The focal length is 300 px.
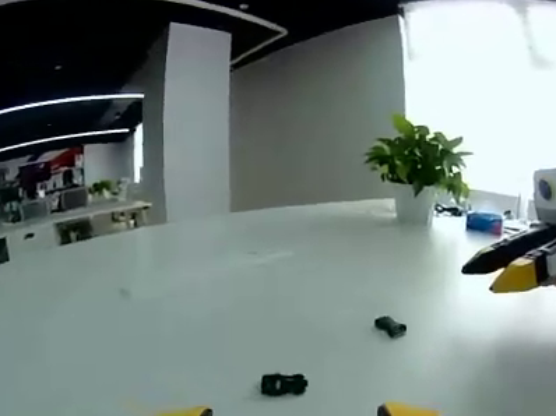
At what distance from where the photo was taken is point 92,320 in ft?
0.928

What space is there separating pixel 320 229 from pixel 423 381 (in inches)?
24.15

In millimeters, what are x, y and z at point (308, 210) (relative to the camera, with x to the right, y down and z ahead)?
(121, 8, 1198)

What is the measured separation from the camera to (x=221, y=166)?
299.1 centimetres

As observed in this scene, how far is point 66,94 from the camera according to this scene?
3.512 metres

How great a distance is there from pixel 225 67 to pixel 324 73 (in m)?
0.996

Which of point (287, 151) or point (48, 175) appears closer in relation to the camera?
point (287, 151)

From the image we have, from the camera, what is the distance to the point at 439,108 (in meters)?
2.077

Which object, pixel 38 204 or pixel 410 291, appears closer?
pixel 410 291

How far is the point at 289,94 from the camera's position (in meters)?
3.124

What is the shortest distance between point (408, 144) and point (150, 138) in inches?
103.67

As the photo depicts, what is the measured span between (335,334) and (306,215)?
78.4cm

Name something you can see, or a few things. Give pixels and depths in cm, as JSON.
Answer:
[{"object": "green leafy plant", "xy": [419, 157], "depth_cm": 87.7}]

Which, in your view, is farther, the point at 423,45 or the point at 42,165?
the point at 42,165

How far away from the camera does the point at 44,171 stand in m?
3.650

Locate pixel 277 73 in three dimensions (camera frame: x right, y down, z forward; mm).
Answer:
(-18, -1603, 3235)

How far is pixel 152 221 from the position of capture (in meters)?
2.974

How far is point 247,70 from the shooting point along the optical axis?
3604 millimetres
